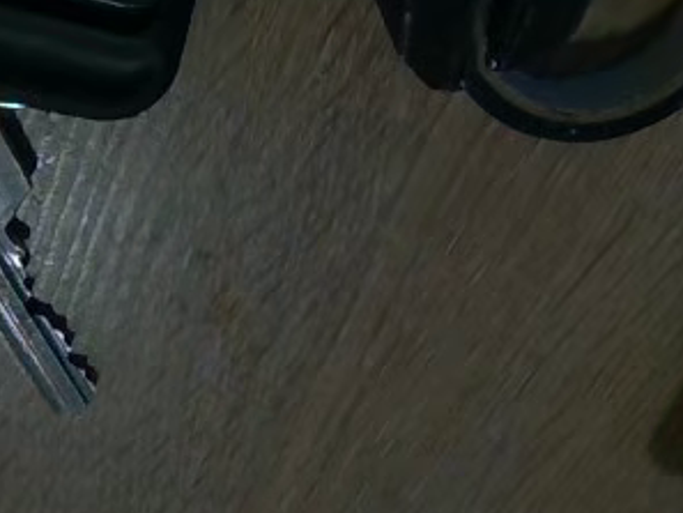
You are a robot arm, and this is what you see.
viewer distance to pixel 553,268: 15.9 centimeters.
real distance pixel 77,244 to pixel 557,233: 7.8 centimeters.
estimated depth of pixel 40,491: 16.9 centimeters.
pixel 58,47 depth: 12.3 centimeters.
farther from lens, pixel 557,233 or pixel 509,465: Pixel 509,465.
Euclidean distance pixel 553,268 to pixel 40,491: 9.9 centimeters.
